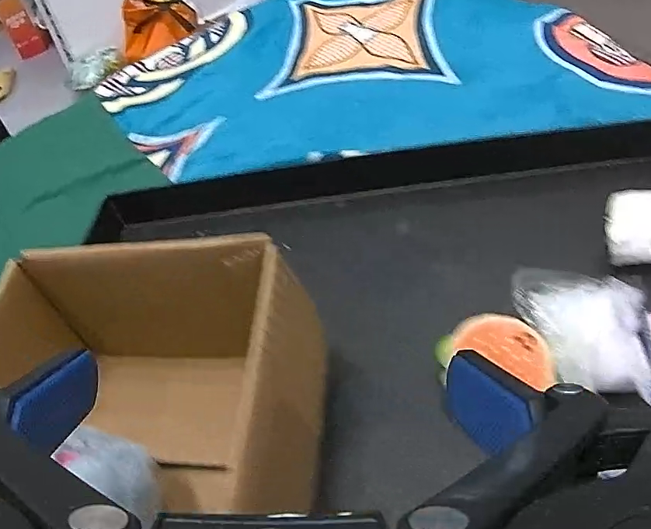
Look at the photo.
In the real scene, the spot at pixel (544, 126) and the spot at pixel (22, 278) are separated by 357 mm, point to point.
The depth of the spot at pixel (203, 41) is 595 mm.
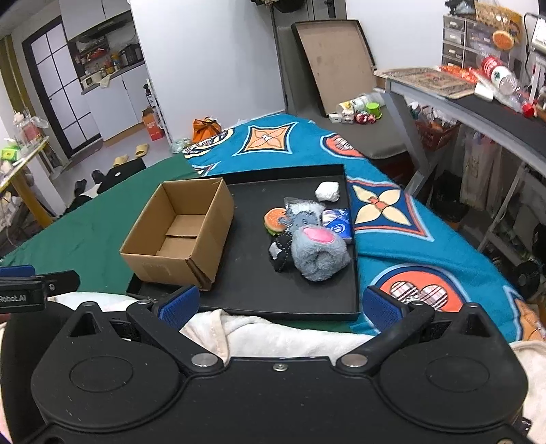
In the real scene, the spot at pixel (181, 195) and the spot at pixel (446, 182) are separated by 845 mm, point to point.
The depth of the spot at pixel (181, 195) is 500 mm.
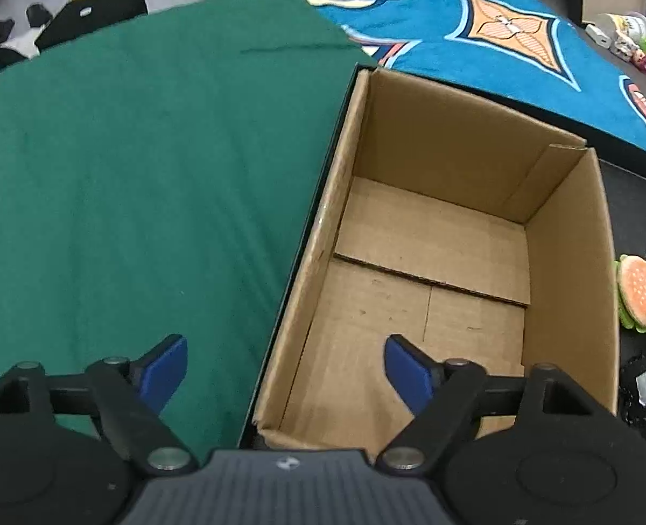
In the real scene, the spot at pixel (242, 299) and the spot at pixel (116, 305) are separated by 88 mm, point to point.
The depth of the spot at pixel (505, 291) is 240 mm.
